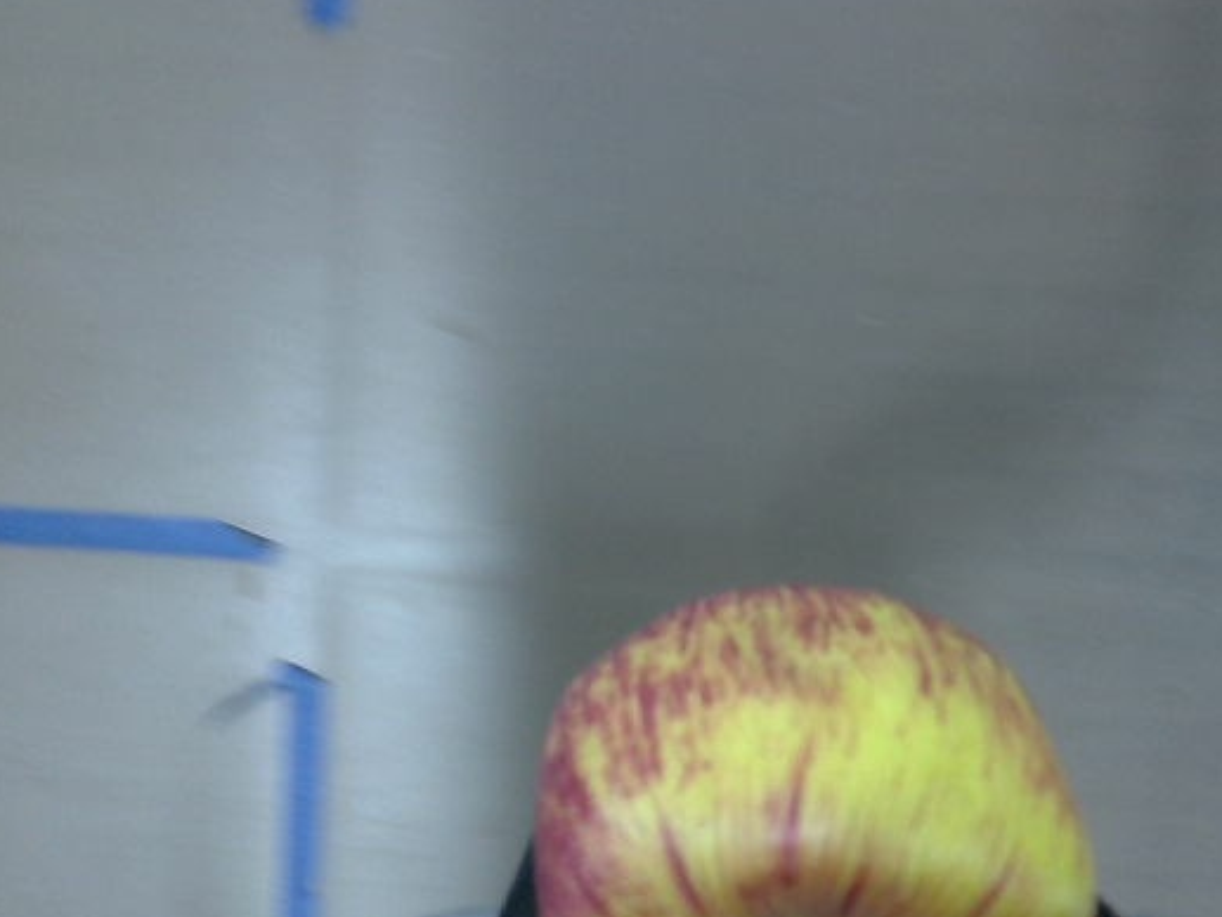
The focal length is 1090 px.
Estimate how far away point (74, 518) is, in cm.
23.6
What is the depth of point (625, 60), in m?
0.209
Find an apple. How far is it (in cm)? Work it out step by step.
Pixel: (811, 840)
Endpoints: (537, 826), (1081, 826)
Size in the image = 1081 - 537 = 544 px
Physical size ≈ 5.7 cm
Depth = focal length × physical size / size in the image = 1090 × 5.7 / 544 = 11.4 cm
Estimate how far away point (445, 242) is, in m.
0.219
